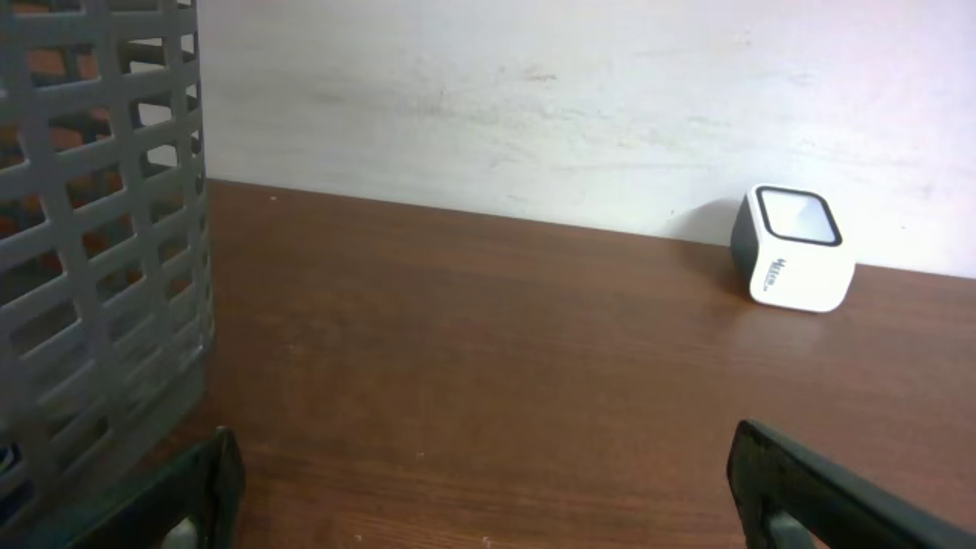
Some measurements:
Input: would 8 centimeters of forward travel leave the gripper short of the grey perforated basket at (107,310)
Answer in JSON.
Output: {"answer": true}
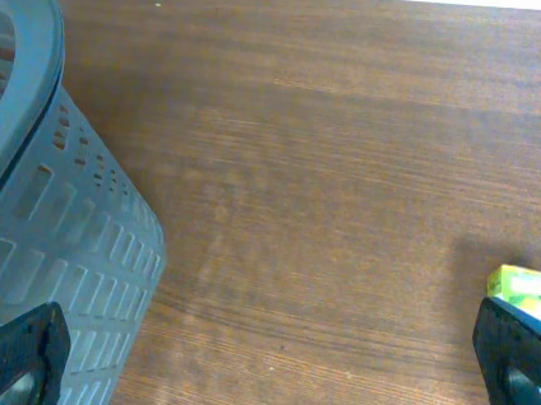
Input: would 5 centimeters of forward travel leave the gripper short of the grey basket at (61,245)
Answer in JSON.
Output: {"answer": true}
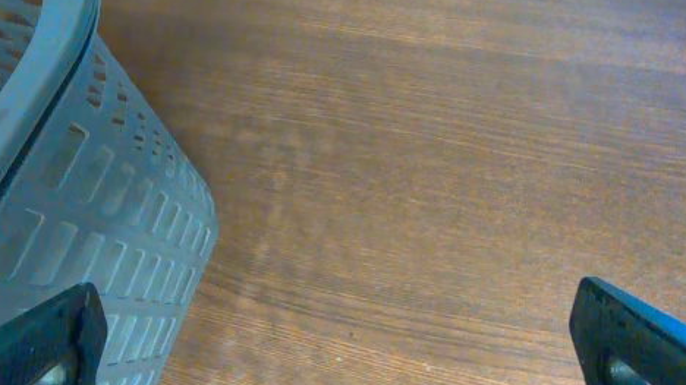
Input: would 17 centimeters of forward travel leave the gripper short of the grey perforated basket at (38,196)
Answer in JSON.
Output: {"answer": false}
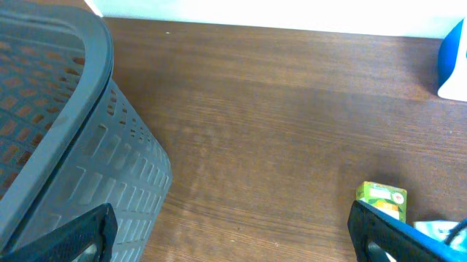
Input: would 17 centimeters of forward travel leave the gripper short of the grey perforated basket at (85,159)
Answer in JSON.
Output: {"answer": false}
